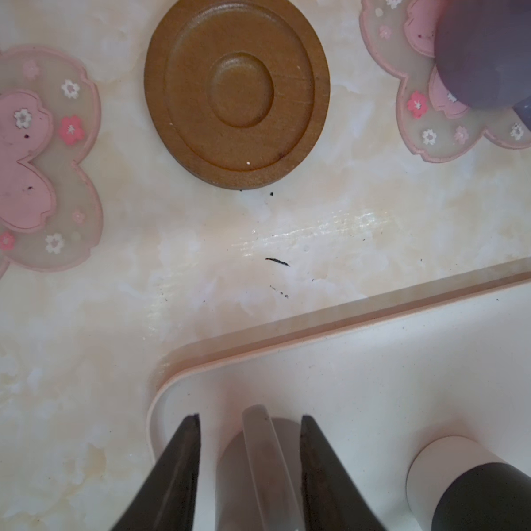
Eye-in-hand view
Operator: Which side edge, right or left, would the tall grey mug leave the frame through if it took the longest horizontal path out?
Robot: left
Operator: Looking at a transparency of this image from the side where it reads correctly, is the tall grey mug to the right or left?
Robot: right
